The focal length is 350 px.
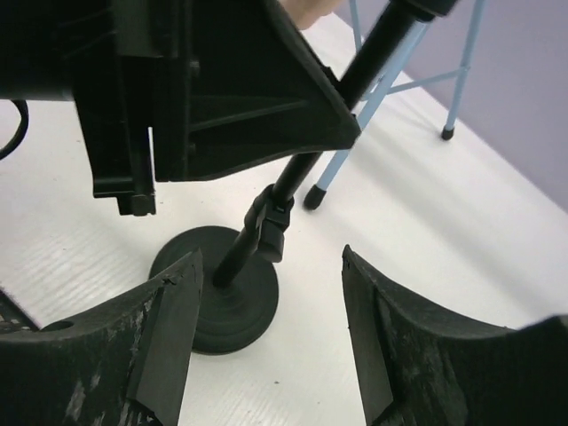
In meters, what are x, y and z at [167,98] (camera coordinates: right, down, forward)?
(-0.033, -0.032, 0.097)

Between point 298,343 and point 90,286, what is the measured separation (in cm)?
18.1

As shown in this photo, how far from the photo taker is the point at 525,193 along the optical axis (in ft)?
2.065

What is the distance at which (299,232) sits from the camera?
38.0 centimetres

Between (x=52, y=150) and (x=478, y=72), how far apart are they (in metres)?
0.670

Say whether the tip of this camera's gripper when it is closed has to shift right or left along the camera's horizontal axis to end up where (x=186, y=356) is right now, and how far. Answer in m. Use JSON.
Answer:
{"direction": "left", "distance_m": 0.029}

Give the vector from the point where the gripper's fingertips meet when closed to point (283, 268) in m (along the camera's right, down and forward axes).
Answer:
(0.003, 0.034, 0.199)

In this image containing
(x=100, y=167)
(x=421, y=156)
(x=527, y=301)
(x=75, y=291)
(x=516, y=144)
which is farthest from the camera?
(x=516, y=144)

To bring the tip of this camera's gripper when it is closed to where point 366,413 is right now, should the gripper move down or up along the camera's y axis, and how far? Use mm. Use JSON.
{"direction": "down", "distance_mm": 42}

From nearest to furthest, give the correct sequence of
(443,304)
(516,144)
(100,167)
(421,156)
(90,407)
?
(90,407), (100,167), (443,304), (421,156), (516,144)

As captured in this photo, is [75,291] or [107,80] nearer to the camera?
[107,80]

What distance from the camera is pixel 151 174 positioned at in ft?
0.351

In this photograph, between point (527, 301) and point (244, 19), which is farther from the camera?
point (527, 301)

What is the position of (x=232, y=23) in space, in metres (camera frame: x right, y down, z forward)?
(-0.016, -0.057, 0.102)

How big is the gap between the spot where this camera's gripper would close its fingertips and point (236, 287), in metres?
0.166

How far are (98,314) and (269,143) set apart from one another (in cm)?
8.8

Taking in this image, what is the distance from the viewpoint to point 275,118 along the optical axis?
134 mm

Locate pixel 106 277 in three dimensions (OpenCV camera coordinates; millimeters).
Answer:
(-146, 50, 279)

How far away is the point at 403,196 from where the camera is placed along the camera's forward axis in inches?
18.98

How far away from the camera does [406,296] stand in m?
0.094

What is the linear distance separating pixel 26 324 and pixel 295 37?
0.265m

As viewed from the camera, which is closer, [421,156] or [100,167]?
[100,167]

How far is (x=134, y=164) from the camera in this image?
0.331 feet

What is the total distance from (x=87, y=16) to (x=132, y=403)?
0.282ft

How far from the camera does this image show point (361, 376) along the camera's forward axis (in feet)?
0.371

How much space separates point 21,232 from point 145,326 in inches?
9.96

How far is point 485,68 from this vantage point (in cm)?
61.4
